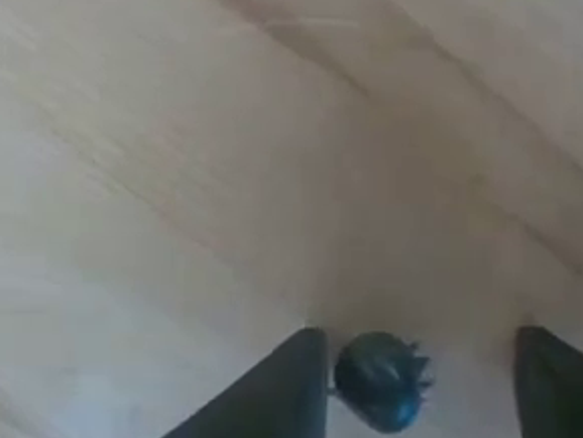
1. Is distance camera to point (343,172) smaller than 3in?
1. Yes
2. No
2
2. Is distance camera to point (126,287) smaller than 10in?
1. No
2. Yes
2
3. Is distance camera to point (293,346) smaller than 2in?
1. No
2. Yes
1
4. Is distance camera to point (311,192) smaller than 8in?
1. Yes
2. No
1
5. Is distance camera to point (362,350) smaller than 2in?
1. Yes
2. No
2
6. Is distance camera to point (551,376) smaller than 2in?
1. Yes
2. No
2
